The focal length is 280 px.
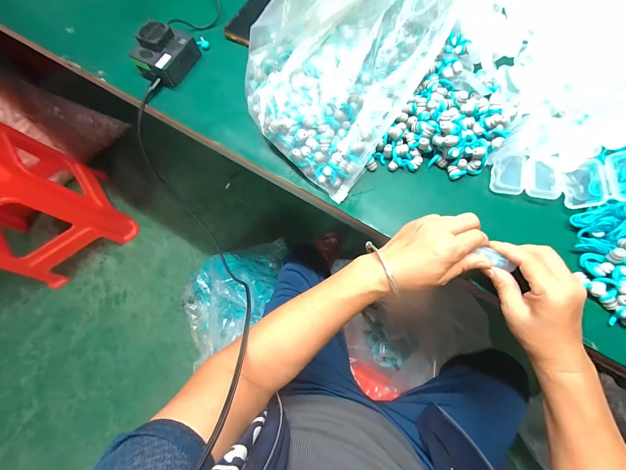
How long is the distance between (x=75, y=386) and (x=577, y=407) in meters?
1.371

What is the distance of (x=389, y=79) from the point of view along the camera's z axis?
1.061 feet

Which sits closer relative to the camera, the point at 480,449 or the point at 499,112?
the point at 499,112

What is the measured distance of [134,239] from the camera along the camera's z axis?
1.111 meters

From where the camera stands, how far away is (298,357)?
289 mm

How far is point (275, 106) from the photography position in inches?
13.17

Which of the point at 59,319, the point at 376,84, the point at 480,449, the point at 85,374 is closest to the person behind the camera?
the point at 376,84

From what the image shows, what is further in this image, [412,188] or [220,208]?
[220,208]

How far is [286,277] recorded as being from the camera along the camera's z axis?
580 mm

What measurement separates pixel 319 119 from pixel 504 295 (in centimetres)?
28.1

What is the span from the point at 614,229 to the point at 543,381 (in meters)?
0.191

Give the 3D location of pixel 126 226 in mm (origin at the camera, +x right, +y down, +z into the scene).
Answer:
(-732, -34, 1087)

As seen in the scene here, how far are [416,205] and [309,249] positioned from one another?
0.364 metres

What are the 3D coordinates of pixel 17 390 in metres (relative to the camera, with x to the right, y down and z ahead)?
(-1.089, 0.574, 1.019)

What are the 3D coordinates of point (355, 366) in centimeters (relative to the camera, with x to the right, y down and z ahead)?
(8.2, 25.5, 53.5)

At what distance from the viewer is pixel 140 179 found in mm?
1206

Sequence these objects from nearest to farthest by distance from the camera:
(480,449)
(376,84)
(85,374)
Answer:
(376,84) → (480,449) → (85,374)

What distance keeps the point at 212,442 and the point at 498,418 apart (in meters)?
0.476

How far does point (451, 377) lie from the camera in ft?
1.644

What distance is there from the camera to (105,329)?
1.053 m

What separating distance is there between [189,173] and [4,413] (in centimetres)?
116.6

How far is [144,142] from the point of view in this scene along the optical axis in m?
1.179

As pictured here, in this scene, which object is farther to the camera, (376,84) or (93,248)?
(93,248)
